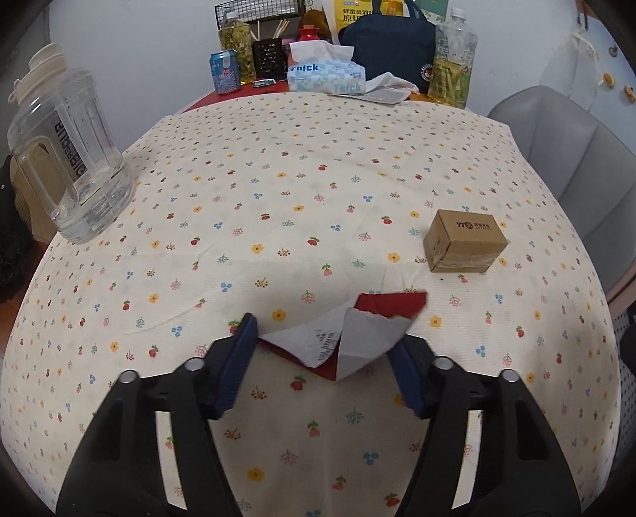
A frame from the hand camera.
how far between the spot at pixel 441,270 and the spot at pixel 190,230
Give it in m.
distance from the spot at pixel 441,270 to the spot at pixel 190,230 is roughly 0.181 m
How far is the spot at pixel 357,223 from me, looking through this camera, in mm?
The spot at pixel 357,223 appears at a camera distance of 170 mm.
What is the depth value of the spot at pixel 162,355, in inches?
In this image, the depth of the spot at pixel 162,355 is roughly 4.4 in.
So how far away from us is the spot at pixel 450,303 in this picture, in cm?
The distance between the lens and the spot at pixel 450,303 is 12.8 cm.
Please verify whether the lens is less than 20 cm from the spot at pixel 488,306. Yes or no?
yes
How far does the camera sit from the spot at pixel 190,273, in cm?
The spot at pixel 190,273 is at a depth of 14.7 cm.
